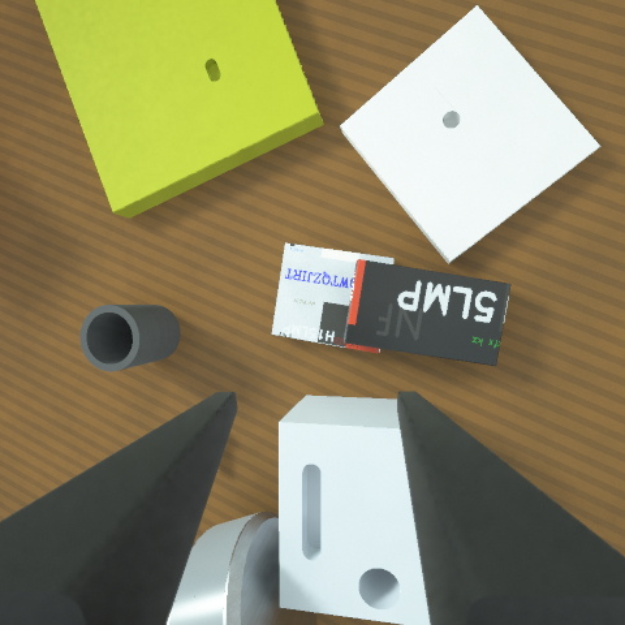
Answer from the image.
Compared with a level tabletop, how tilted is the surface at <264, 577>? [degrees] 90
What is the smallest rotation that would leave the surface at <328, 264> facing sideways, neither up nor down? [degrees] 90
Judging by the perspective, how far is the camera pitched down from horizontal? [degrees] 76
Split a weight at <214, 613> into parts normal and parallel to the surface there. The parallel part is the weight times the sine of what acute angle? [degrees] 40
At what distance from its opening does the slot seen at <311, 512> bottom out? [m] 0.008
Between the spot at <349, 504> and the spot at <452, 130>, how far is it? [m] 0.187
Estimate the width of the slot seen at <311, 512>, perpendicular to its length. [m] 0.009
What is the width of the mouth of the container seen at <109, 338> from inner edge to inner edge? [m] 0.027
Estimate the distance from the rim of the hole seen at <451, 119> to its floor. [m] 0.007
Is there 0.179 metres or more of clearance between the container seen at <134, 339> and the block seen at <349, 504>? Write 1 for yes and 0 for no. 0
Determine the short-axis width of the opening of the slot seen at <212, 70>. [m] 0.007
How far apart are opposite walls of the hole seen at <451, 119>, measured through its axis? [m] 0.009
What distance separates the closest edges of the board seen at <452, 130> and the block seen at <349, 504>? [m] 0.076
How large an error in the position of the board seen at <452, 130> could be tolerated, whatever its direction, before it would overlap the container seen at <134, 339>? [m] 0.146
